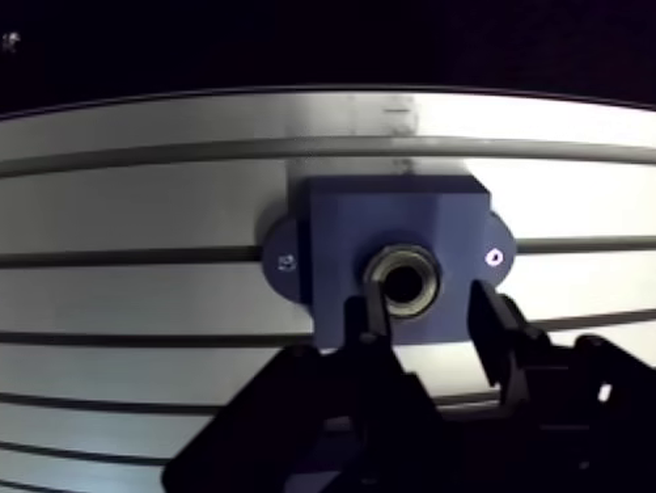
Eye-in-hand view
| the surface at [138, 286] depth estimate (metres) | 0.239 |
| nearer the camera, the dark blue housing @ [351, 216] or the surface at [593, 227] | dark blue housing @ [351, 216] |
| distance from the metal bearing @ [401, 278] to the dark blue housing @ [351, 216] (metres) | 0.033 |
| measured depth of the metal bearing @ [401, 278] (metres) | 0.209 |
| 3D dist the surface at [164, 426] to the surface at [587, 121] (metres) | 0.289 |
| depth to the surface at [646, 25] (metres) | 0.193 |
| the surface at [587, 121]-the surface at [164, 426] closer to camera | surface at [587, 121] |
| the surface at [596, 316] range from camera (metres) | 0.259 |
